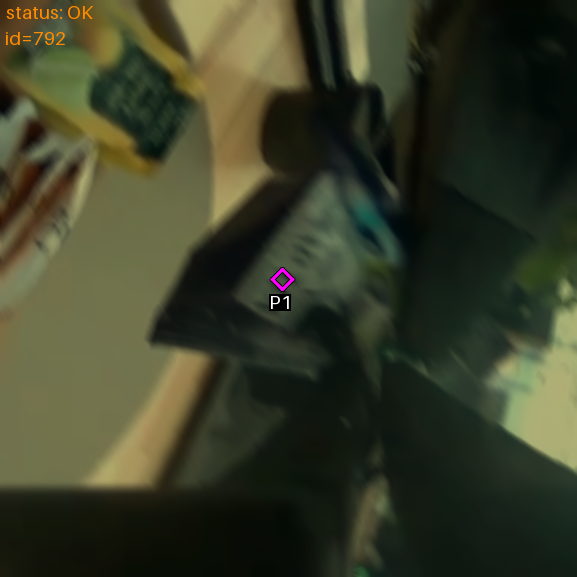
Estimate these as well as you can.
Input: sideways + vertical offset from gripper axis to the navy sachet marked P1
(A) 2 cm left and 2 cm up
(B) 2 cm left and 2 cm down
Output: A
